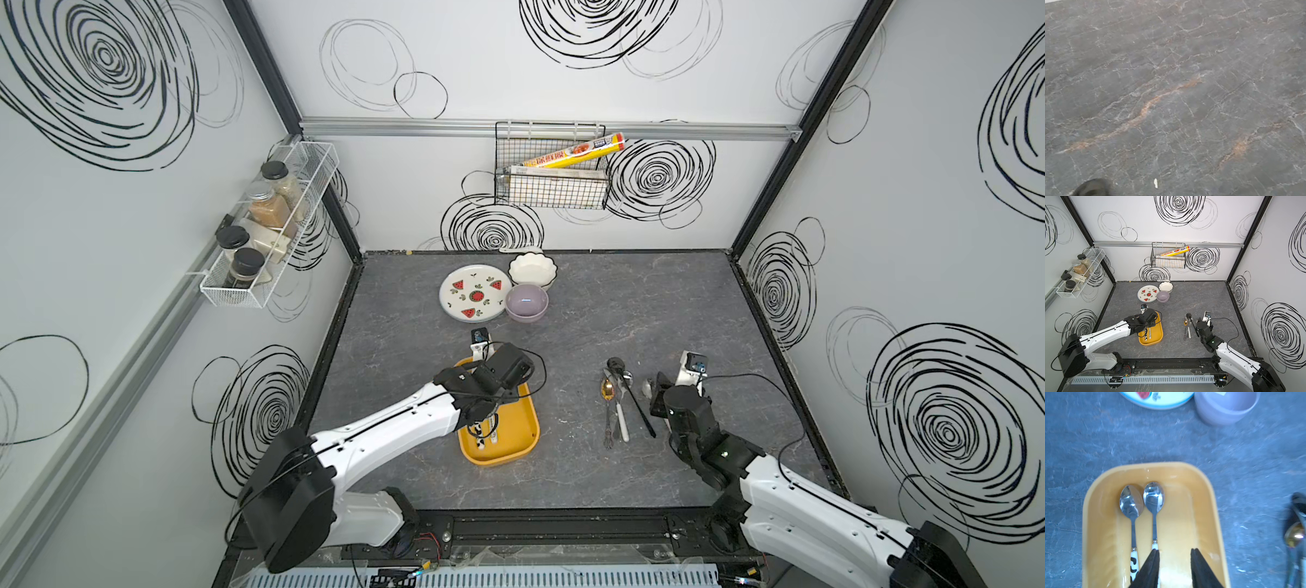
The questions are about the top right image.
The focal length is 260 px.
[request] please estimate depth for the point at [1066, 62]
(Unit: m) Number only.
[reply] 0.375
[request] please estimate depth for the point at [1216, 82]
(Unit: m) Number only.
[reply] 0.306
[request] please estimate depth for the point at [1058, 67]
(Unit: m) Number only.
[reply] 0.368
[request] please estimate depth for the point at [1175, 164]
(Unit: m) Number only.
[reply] 0.243
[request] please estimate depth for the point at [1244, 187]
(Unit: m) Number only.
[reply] 0.217
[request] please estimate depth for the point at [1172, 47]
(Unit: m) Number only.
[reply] 0.362
